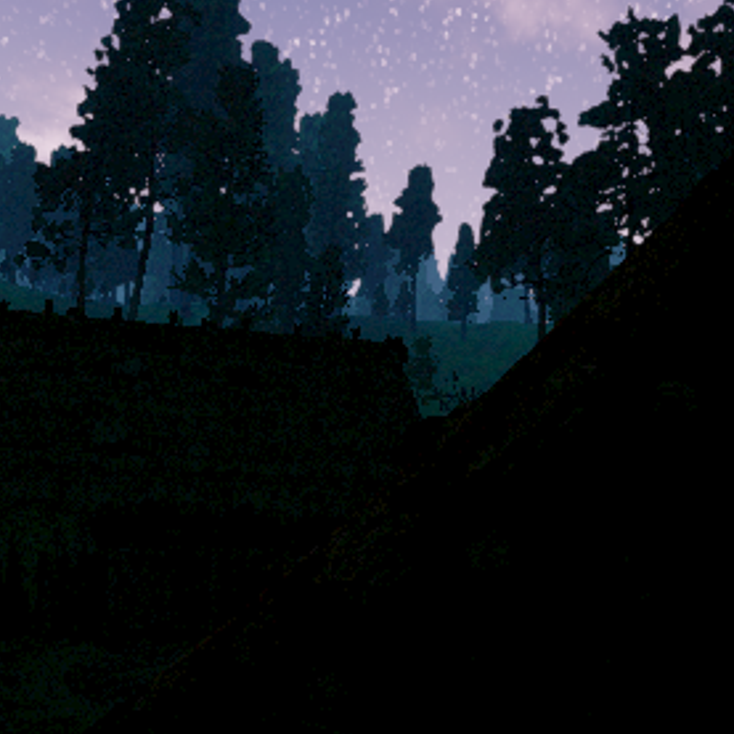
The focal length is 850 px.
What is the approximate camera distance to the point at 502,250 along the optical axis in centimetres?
7375

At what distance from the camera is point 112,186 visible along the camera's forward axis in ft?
233

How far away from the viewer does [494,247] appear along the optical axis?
7356 centimetres

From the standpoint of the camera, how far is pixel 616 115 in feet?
229

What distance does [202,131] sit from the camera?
249ft

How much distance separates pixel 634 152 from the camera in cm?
7236

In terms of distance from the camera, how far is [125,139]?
70025mm

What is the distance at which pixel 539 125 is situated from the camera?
74360 millimetres

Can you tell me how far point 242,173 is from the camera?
7464 centimetres
